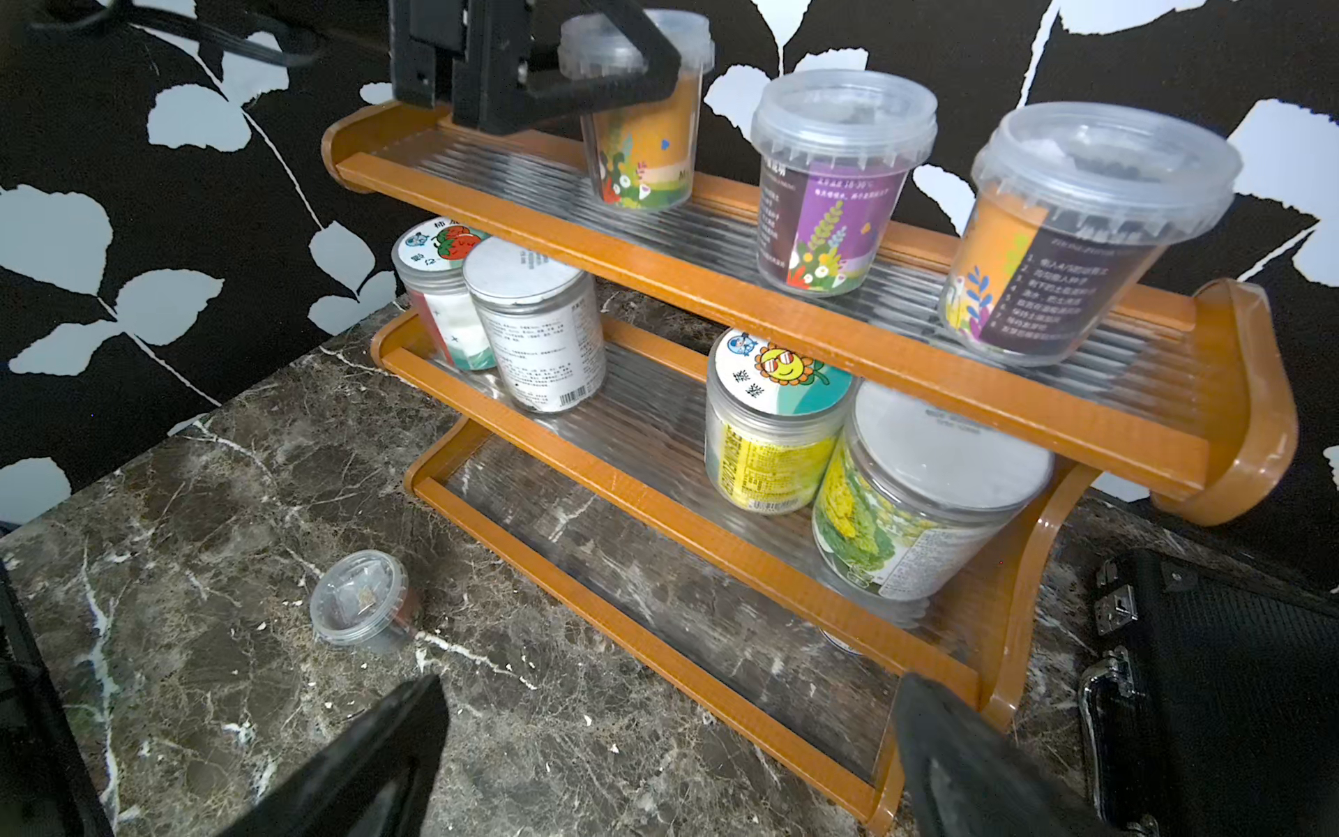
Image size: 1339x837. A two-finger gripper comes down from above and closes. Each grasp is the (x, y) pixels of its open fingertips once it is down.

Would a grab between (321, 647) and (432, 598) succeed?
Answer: Yes

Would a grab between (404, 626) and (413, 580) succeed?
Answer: No

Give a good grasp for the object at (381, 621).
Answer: [[331, 661], [418, 562]]

